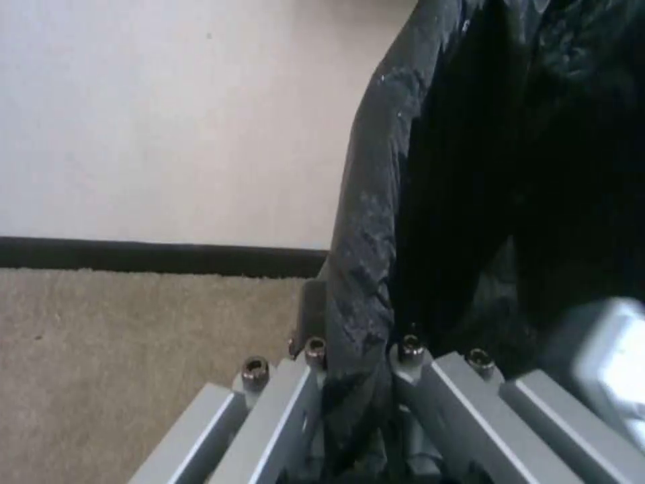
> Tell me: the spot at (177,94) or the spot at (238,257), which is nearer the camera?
the spot at (177,94)
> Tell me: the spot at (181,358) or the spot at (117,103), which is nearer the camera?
the spot at (117,103)
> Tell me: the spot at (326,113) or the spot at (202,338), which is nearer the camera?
the spot at (326,113)
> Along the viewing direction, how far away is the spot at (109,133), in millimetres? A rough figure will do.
about 457 mm
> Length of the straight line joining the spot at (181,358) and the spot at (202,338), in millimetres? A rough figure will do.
about 40 mm
